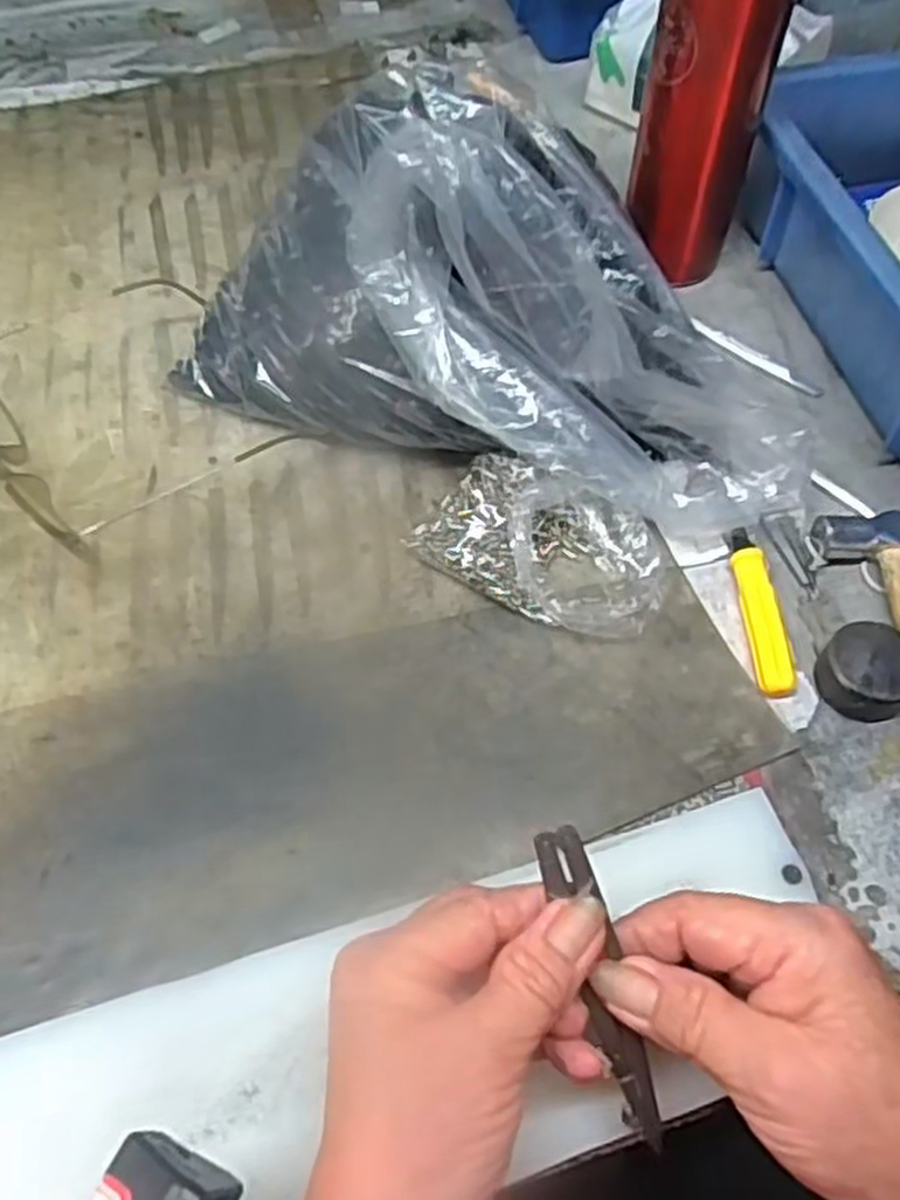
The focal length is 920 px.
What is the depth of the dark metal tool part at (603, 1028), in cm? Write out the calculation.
Edge pixels: (556, 830), (655, 1152)
Real size across the line of sight ≈ 10.1 cm
Apparent size = √((655 - 556)² + (1152 - 830)²) = 337 px
Distance = focal length × real size / apparent size = 920 × 10.1 / 337 = 27.6 cm
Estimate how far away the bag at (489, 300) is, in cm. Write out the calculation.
Edge pixels: (217, 287), (805, 482)
Real size across the line of sight ≈ 28.0 cm
Apparent size = √((805 - 217)² + (482 - 287)²) = 619 px
Distance = focal length × real size / apparent size = 920 × 28.0 / 619 = 41.6 cm
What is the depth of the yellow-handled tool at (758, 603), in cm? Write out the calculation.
Edge pixels: (742, 528), (781, 697)
Real size across the line of sight ≈ 7.8 cm
Apparent size = √((781 - 742)² + (697 - 528)²) = 173 px
Distance = focal length × real size / apparent size = 920 × 7.8 / 173 = 41.5 cm
